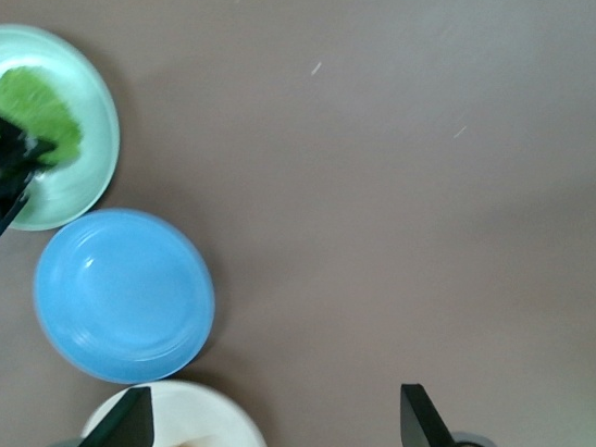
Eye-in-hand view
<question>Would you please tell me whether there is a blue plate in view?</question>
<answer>Yes, there is a blue plate in view.</answer>
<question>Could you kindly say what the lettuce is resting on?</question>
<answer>The lettuce is on a mint green plate.</answer>
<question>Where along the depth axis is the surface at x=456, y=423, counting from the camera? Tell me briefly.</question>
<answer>About 480 mm from the camera.</answer>
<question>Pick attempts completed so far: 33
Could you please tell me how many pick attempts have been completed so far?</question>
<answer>33 pick attempts</answer>
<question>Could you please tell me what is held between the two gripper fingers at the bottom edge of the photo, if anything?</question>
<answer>Nothing, it appears empty.</answer>
